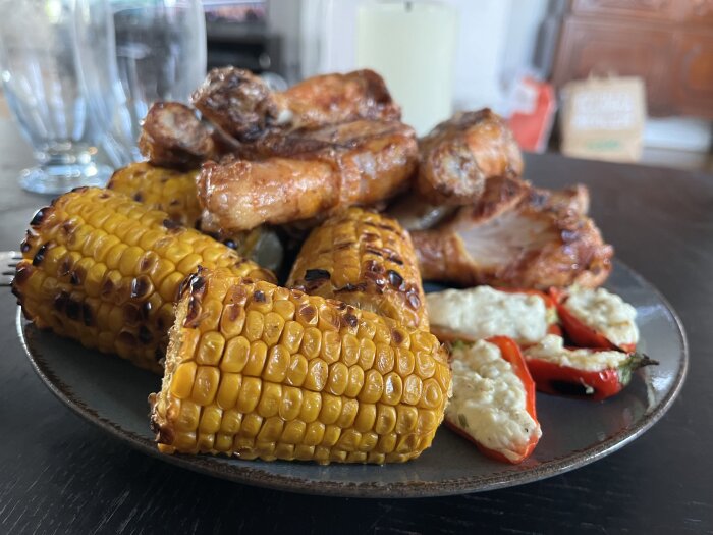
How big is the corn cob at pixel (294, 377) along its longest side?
Around 0.093 m
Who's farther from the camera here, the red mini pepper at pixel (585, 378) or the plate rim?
The red mini pepper
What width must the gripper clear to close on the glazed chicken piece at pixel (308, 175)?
Around 0.040 m
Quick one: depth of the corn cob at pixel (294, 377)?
Around 0.319 m
